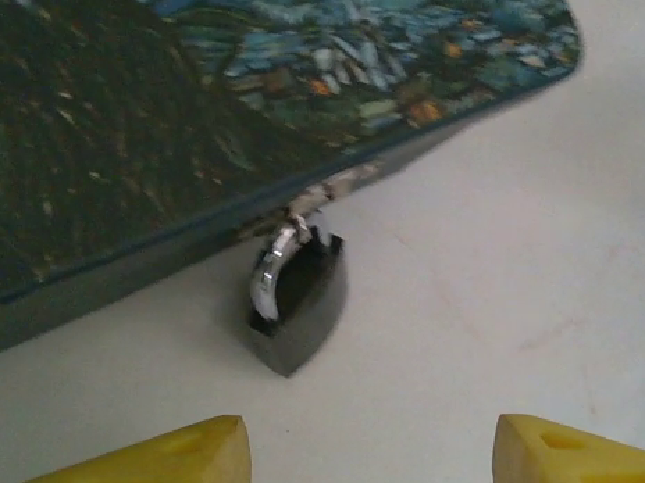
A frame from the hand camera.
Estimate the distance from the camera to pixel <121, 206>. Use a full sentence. From the viewpoint of this photo, pixel <121, 206> is 2.8 in away.
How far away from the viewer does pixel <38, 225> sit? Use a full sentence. The estimated depth of pixel <38, 225> from the camera is 2.6 in.
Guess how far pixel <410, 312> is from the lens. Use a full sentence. The photo places pixel <410, 312> at a depth of 7.1 in.
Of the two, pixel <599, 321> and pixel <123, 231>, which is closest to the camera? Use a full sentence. Comparing pixel <599, 321> with pixel <123, 231>, the nearer to the camera is pixel <123, 231>.
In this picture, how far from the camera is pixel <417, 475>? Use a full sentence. The distance from the camera to pixel <417, 475> is 6.5 in.
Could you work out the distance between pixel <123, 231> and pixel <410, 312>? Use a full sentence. In the real scene, pixel <123, 231> and pixel <410, 312> are separated by 4.9 in, point to point.
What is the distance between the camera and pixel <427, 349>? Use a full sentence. The distance from the camera to pixel <427, 349> is 7.0 in.
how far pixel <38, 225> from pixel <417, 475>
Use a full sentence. The estimated distance from pixel <417, 475> to pixel <38, 225> is 5.4 in.
